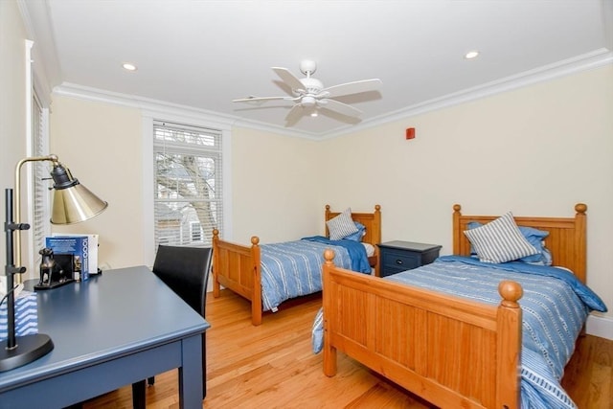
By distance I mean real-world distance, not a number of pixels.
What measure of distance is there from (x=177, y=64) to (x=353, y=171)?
278cm

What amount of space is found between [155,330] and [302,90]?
6.37 feet

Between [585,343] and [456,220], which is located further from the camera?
[456,220]

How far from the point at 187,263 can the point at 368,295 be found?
3.74 feet

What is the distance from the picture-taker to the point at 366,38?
6.76 ft

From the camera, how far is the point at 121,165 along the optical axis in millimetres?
3170

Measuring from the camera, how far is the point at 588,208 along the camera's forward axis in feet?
7.89

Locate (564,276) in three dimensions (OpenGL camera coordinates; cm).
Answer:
(198, -55, -216)

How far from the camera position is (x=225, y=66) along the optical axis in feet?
8.07

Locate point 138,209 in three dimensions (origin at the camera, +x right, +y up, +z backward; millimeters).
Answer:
(-1950, -56, -3271)

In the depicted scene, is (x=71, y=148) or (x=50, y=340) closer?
(x=50, y=340)

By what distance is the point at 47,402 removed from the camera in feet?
2.52

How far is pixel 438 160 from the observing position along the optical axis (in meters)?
3.38

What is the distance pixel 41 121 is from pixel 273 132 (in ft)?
8.69

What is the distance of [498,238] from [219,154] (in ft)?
11.1

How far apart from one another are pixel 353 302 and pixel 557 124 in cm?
251

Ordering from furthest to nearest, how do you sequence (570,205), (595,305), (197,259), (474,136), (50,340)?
(474,136) → (570,205) → (595,305) → (197,259) → (50,340)

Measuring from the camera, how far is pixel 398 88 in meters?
2.95

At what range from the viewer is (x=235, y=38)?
6.72ft

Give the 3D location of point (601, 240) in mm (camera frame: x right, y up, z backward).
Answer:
(2464, -304, -2352)

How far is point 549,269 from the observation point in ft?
7.43

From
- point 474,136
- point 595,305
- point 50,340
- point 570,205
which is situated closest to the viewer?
point 50,340

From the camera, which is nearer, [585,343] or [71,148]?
[585,343]
